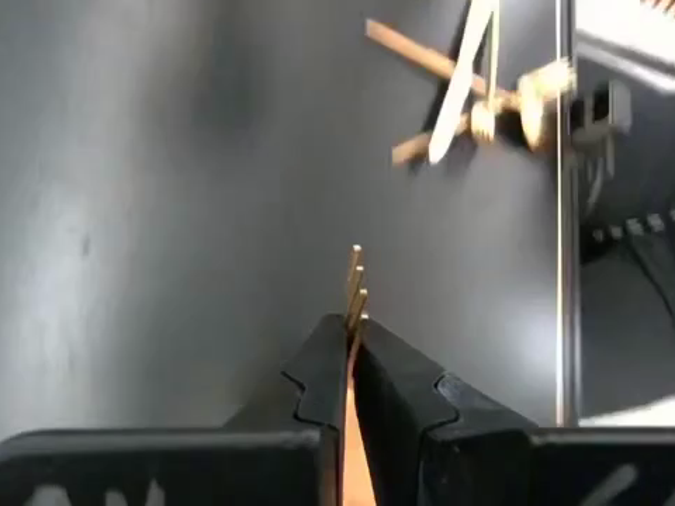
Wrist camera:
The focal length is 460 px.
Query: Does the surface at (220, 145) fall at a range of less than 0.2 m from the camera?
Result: no
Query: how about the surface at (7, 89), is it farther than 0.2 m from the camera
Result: yes
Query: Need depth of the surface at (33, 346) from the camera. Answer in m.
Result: The camera is 0.270 m from the surface at (33, 346).
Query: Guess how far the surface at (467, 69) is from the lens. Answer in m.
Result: It's about 0.433 m away.
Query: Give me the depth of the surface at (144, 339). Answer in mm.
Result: About 294 mm.
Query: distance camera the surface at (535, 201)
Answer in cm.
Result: 44.3 cm, roughly.
